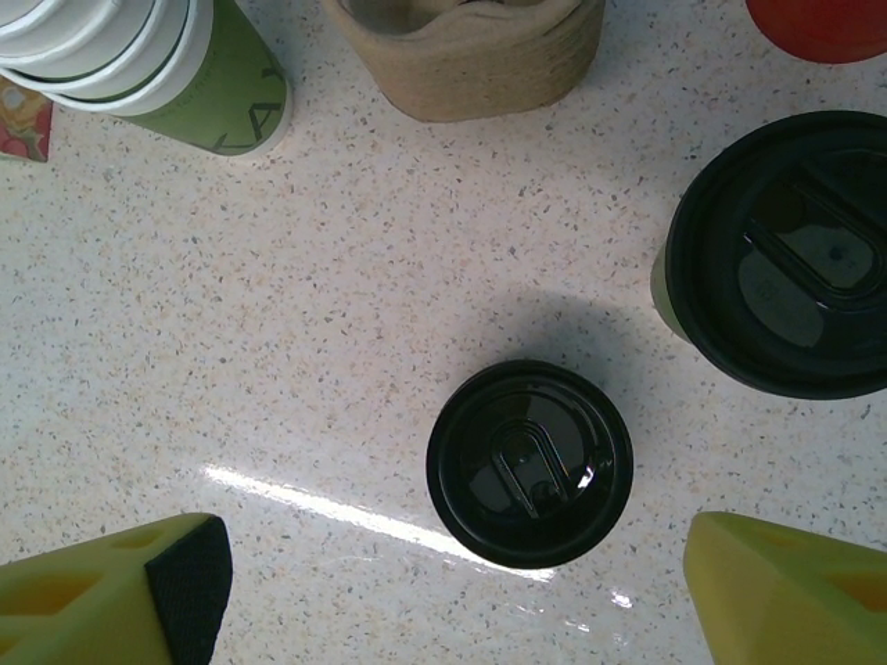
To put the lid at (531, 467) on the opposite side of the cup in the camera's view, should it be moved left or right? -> left
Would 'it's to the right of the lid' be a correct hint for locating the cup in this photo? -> no
